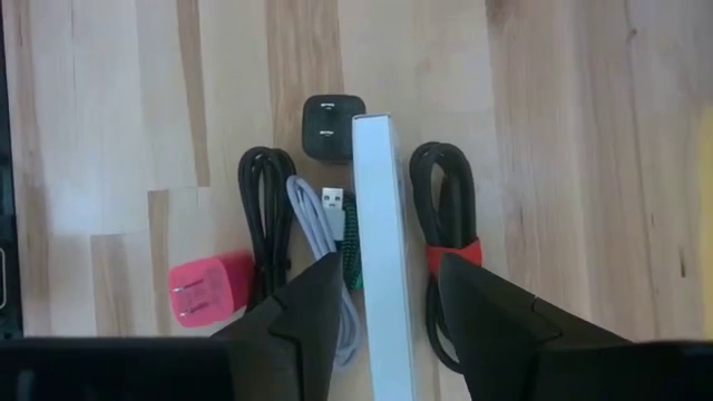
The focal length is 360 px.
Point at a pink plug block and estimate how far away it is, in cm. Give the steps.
Location: (212, 280)
Endpoints: (207, 259), (220, 320)
Size in the image = sqrt((220 - 207)**2 + (320 - 259)**2) = 62 px
Actual size ~ 3.3 cm
Depth = focal length * actual size / size in the image = 360 * 3.3 / 62 = 19.2 cm
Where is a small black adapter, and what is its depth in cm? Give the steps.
Location: (330, 110)
Endpoints: (333, 95), (333, 162)
Size in the image = 162 - 95 = 67 px
Actual size ~ 3.4 cm
Depth = focal length * actual size / size in the image = 360 * 3.4 / 67 = 18.3 cm
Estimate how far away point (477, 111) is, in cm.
21.3
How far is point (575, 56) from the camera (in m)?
0.208
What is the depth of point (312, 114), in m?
0.184
